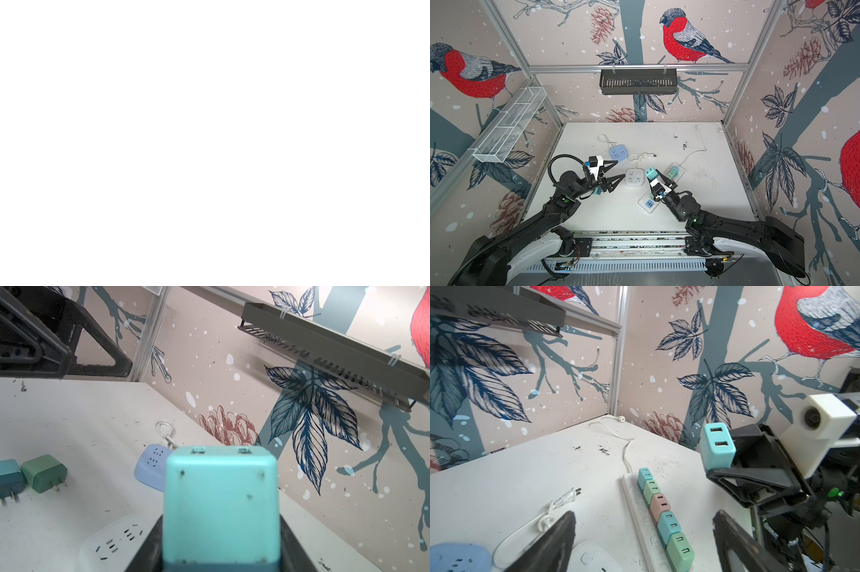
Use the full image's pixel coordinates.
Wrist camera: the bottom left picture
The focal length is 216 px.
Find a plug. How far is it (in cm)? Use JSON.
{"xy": [220, 504], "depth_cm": 7.2}
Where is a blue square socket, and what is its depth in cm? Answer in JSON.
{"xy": [152, 466], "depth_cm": 42.6}
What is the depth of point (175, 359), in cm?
82.9
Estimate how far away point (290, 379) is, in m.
0.639
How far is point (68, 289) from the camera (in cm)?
59.5
